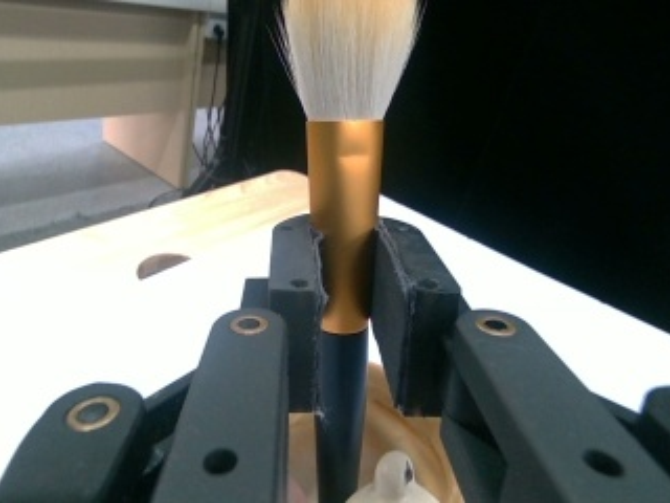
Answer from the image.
which farther the point at x=595, y=99 vs the point at x=269, y=380: point at x=595, y=99
camera range to the point at x=80, y=47 (inches): 51.0
distance from the point at x=269, y=380 to the point at x=528, y=286 (inches): 15.4
the point at x=528, y=286 depth from viewpoint (inches): 16.1
the point at x=241, y=436 depth from viewpoint (inches): 2.0
lens-to-point at x=3, y=97 distance (inches): 46.8
